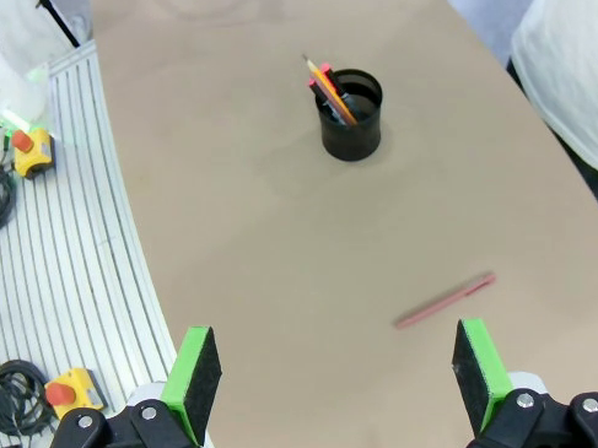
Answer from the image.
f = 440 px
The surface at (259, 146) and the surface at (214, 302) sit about 22.5 cm from each other.
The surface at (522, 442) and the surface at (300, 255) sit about 48.9 cm from each other.
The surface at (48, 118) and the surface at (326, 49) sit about 64.9 cm from each other.
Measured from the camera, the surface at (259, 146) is 62.5 cm away.
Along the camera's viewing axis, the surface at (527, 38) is 66.3 cm out.
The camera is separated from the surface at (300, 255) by 56.7 cm.
